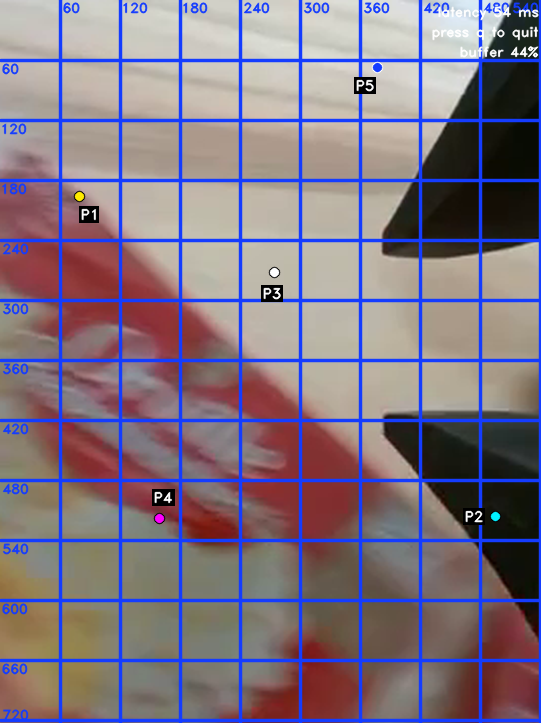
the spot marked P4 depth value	14 cm
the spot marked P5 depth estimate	29 cm
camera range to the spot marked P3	21 cm
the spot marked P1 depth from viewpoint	18 cm
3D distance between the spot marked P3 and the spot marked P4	9 cm
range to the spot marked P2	7 cm
